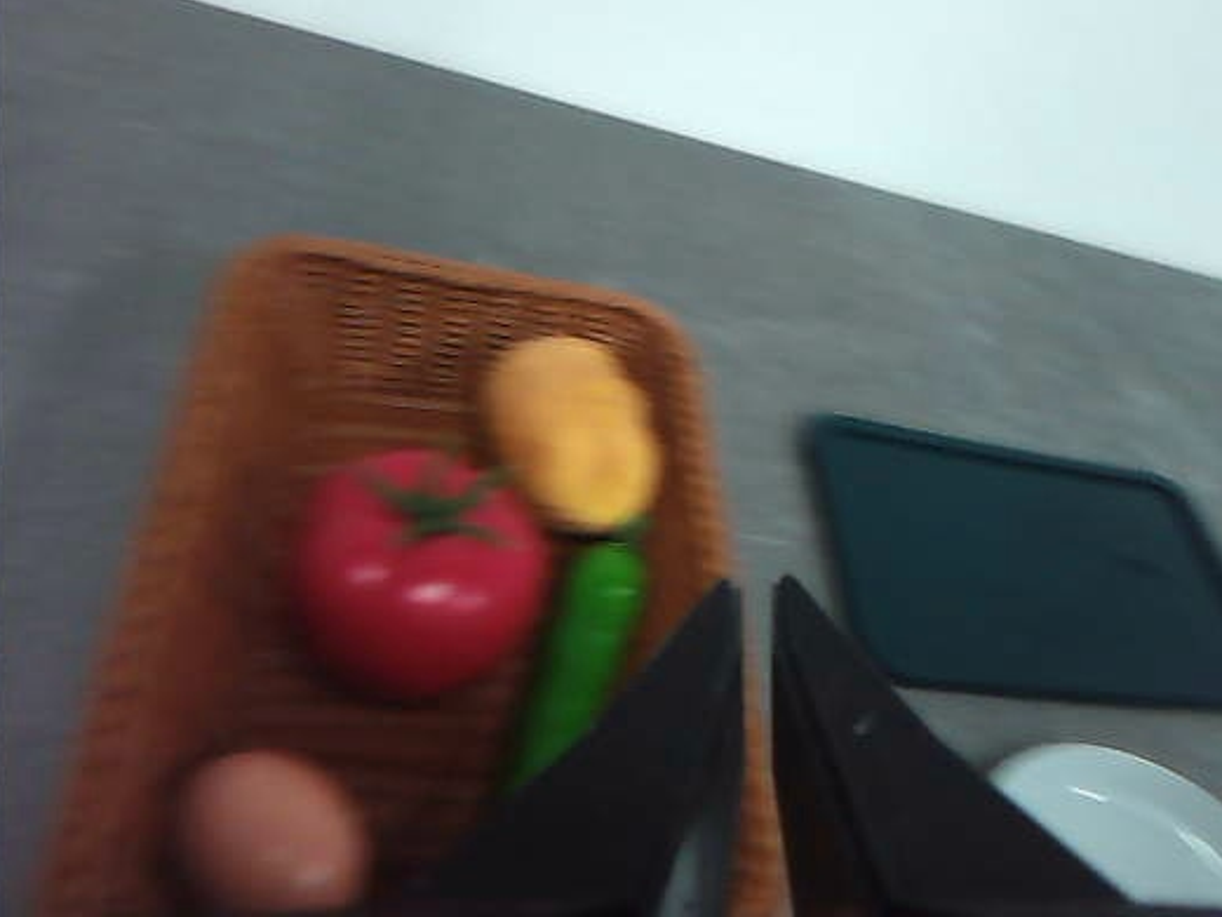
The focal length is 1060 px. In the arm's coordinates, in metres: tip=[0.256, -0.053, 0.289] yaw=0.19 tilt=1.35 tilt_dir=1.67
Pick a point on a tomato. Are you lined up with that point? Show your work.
Tomato: pixel (417, 572)
Going straight down, the gripper lands: below the image
Offset right in the image ≈ -0.046 m
Offset up in the image ≈ 0.156 m
Image right, in the arm's axes = (cos(yaw), sin(yaw)) = (cos(0.19), sin(0.19)) = (0.982, 0.189)
Image up, in the arm's axes = (-sin(yaw), cos(yaw)) = (-0.189, 0.982)
Move = offset right × image right + offset up × image up = -0.046 × (0.982, 0.189) + 0.156 × (-0.189, 0.982) = (-0.075, 0.144) m
Goal = tip + move = (0.256, -0.053) + (-0.075, 0.144) = (0.181, 0.091) m
Length of the move = √((-0.075)² + 0.144²) = 0.162 m
Lined up (within 0.02 m)? 0.162 ≥ 0.02, so no
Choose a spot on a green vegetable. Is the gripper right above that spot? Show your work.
Green vegetable: pixel (581, 652)
Going straight down, the gripper lands: below the image
Offset right in the image ≈ 0.015 m
Offset up in the image ≈ 0.171 m
Image right, in the arm's axes = (cos(yaw), sin(yaw)) = (cos(0.19), sin(0.19)) = (0.982, 0.189)
Image up, in the arm's axes = (-sin(yaw), cos(yaw)) = (-0.189, 0.982)
Move = offset right × image right + offset up × image up = 0.015 × (0.982, 0.189) + 0.171 × (-0.189, 0.982) = (-0.018, 0.171) m
Goal = tip + move = (0.256, -0.053) + (-0.018, 0.171) = (0.238, 0.118) m
Length of the move = √((-0.018)² + 0.171²) = 0.172 m
Lined up (within 0.02 m)? 0.172 ≥ 0.02, so no
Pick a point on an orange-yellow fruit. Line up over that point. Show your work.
Orange-yellow fruit: pixel (572, 431)
Going straight down, the gripper lands: below the image
Offset right in the image ≈ -0.009 m
Offset up in the image ≈ 0.246 m
Image right, in the arm's axes = (cos(yaw), sin(yaw)) = (cos(0.19), sin(0.19)) = (0.982, 0.189)
Image up, in the arm's axes = (-sin(yaw), cos(yaw)) = (-0.189, 0.982)
Move = offset right × image right + offset up × image up = -0.009 × (0.982, 0.189) + 0.246 × (-0.189, 0.982) = (-0.055, 0.240) m
Goal = tip + move = (0.256, -0.053) + (-0.055, 0.240) = (0.201, 0.187) m
Length of the move = √((-0.055)² + 0.240²) = 0.246 m
Lined up before the move (within 0.02 m)? 0.246 ≥ 0.02, so no
